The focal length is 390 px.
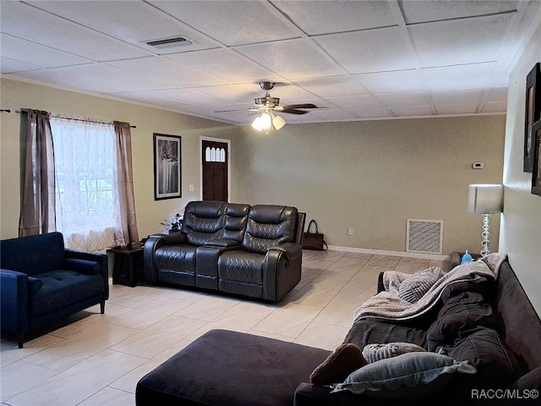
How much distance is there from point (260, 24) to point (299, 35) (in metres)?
0.33

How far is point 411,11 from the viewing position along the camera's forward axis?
2201 mm

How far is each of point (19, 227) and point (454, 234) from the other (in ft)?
20.4

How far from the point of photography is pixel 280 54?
3.04 m

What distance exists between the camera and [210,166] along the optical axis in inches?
290

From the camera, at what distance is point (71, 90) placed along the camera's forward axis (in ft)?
14.9

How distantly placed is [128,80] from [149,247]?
2.08m

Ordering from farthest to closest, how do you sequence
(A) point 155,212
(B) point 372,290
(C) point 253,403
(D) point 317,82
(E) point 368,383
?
(A) point 155,212
(B) point 372,290
(D) point 317,82
(C) point 253,403
(E) point 368,383

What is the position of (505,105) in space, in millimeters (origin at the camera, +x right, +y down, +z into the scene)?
(3291, -1370, 5500)

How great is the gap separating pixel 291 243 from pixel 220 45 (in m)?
2.72

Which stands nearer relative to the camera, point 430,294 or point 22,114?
point 430,294

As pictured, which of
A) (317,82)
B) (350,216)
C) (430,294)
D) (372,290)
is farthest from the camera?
(350,216)

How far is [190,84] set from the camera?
13.7ft

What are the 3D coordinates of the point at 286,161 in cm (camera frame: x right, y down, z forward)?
(33, -81, 778)

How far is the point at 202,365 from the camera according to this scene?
7.10 feet

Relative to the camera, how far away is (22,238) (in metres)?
3.85

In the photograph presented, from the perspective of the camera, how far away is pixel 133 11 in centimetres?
223

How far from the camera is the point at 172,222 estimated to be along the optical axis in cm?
623

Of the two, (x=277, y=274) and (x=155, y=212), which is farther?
(x=155, y=212)

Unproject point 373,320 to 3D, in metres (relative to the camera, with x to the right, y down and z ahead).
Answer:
(0.76, 0.86, 2.89)

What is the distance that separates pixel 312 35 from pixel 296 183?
5162mm

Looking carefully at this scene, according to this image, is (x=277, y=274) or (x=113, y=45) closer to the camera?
(x=113, y=45)

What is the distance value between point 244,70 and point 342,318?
2612 mm
